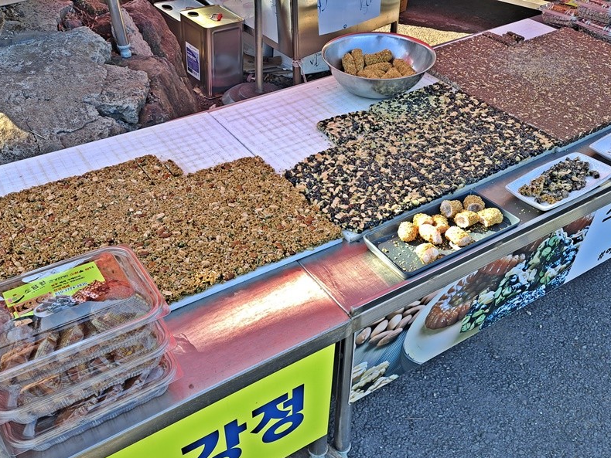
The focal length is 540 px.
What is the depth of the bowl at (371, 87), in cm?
158.1
